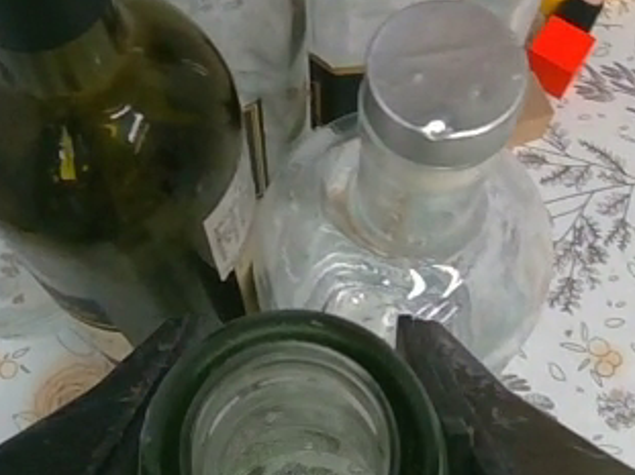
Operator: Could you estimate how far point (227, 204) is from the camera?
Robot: The camera is 8.9 inches from point (227, 204).
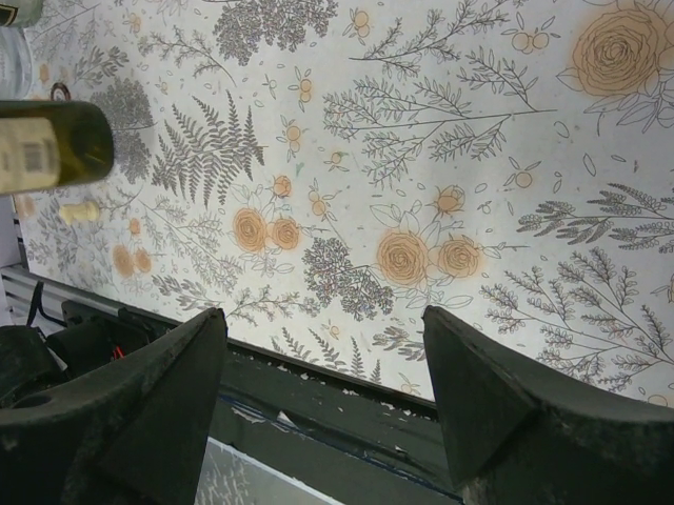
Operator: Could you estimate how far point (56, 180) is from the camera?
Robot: The camera is 14.4 inches from point (56, 180).
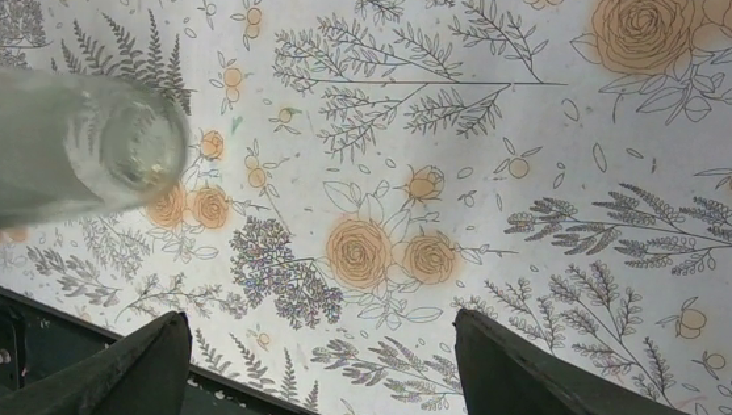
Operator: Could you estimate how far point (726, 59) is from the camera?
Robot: The camera is 9.3 inches from point (726, 59).
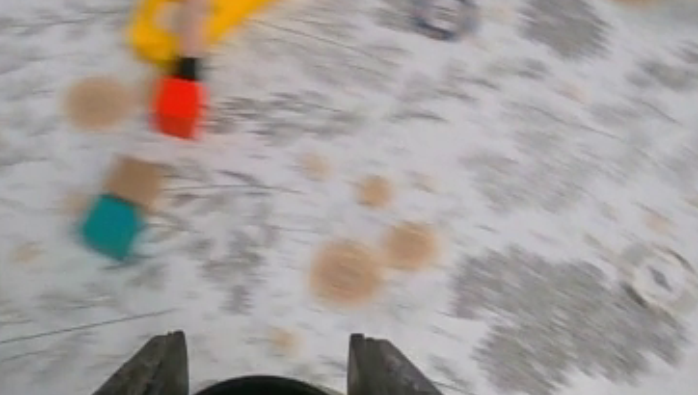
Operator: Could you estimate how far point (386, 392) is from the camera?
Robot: The camera is 4.5 inches from point (386, 392).
